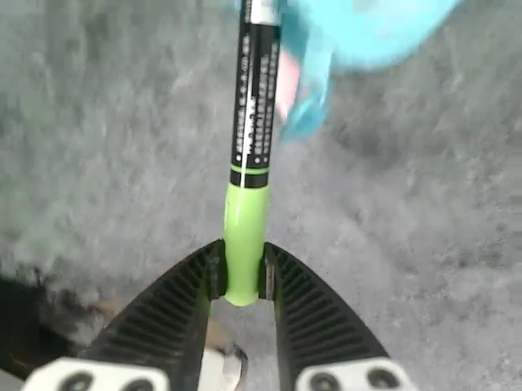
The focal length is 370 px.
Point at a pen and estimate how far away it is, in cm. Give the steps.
Position in the image: (255, 114)
Endpoints: (232, 151), (270, 154)
Size in pixels = sqrt((270 - 232)^2 + (154 - 151)^2) = 38 px
Actual size ≈ 1.2 cm
Depth = focal length * actual size / size in pixels = 370 * 1.2 / 38 = 11.7 cm
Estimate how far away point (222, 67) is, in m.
0.168
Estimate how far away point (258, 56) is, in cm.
10.2
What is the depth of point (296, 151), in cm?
18.7
